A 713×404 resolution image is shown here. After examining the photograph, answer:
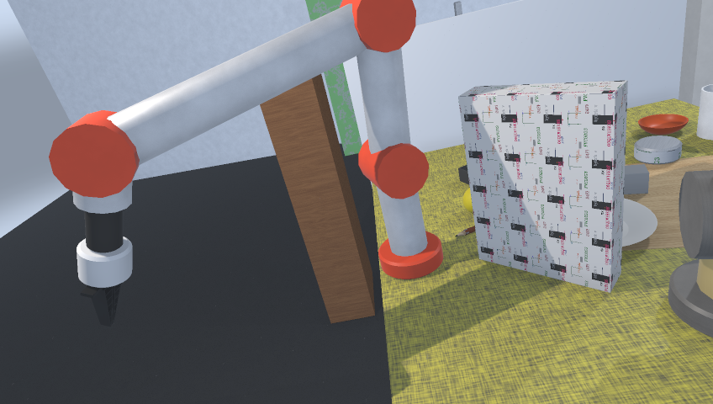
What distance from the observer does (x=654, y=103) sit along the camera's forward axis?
1.241 meters

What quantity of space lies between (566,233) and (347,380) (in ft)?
4.464

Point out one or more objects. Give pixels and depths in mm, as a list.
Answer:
- can (657, 150): 917 mm
- bowl (662, 123): 1088 mm
- box (548, 177): 617 mm

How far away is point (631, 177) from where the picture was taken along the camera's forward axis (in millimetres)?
837

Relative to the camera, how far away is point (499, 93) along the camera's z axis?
61.7cm

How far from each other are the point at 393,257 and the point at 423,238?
62 millimetres

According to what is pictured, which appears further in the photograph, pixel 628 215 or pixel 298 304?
pixel 298 304

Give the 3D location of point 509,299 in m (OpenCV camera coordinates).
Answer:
(0.234, 0.148, 0.672)

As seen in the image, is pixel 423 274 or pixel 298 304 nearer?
pixel 423 274

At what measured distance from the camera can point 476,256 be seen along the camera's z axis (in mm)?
789

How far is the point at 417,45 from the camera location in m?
1.176

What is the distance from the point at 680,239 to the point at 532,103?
36.3 cm

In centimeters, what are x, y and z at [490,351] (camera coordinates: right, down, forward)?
(18.0, 20.1, 59.1)

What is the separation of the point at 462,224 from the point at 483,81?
0.514 m

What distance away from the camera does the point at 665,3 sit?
3.721ft

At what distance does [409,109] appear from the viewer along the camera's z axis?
1250mm

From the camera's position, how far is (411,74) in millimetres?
1208

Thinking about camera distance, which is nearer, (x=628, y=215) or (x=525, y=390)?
(x=525, y=390)
